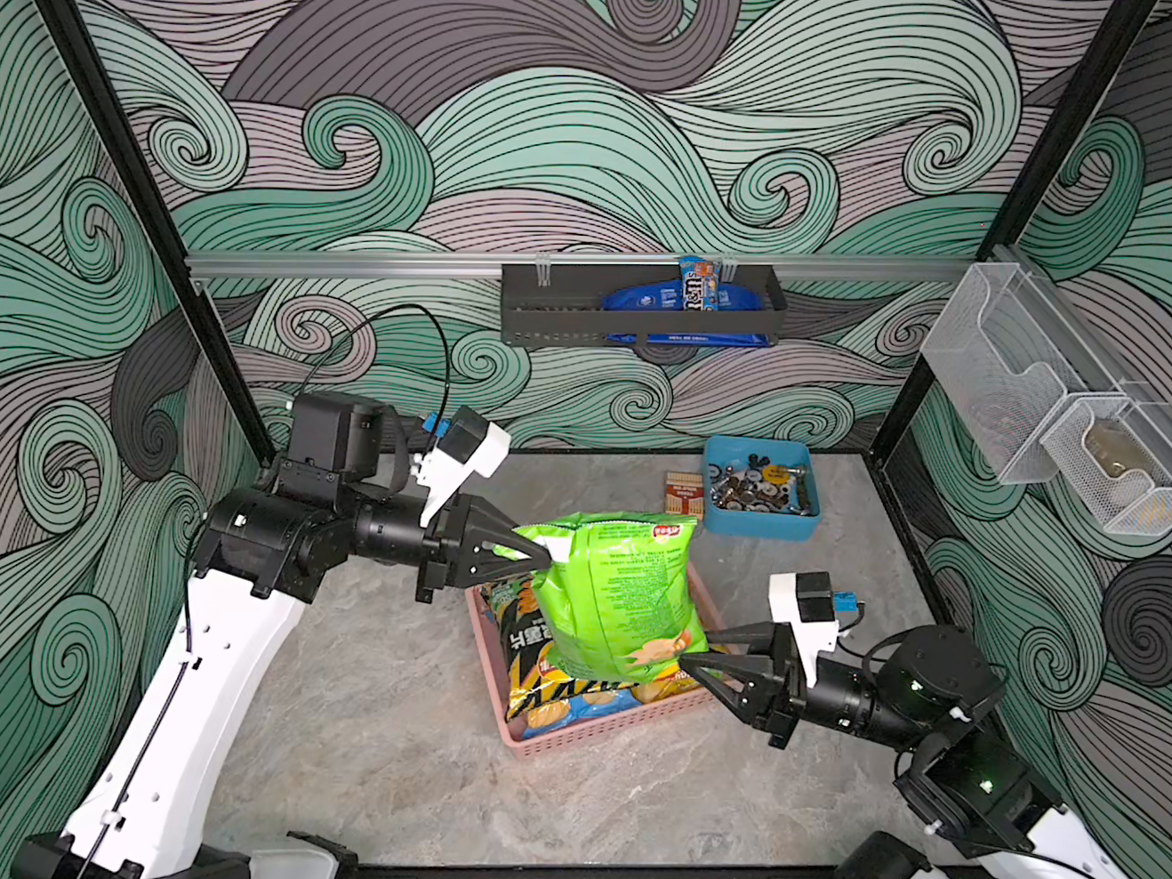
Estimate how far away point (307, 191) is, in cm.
90.4
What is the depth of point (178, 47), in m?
0.77
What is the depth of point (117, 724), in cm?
85.1
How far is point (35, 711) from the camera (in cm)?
71.2
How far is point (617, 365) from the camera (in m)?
1.15
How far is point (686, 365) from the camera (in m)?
1.14
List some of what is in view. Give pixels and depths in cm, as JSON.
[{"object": "blue potato chips bag", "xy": [587, 709], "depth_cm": 86.6}, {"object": "blue cookie package", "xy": [654, 296], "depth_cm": 94.7}, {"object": "small blue snack pack", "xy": [699, 278], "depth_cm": 92.6}]
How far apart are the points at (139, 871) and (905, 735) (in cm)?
54.5
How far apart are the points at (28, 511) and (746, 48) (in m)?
0.98
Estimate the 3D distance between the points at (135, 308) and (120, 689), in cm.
51.6
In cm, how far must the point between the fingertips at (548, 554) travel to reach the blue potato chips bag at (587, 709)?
40.5
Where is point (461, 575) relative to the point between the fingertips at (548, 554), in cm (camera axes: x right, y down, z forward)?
-7.0, 1.6, -1.2
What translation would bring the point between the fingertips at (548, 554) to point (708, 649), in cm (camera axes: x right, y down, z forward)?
14.3, 8.8, 3.8
